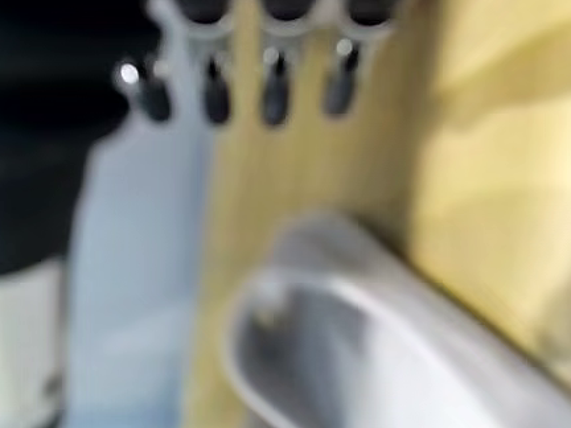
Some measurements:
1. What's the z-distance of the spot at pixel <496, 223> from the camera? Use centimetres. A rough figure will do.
17
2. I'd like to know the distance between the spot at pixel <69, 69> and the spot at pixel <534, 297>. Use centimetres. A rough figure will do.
16
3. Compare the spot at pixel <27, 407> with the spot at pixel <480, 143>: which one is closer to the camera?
spot at pixel <27, 407>
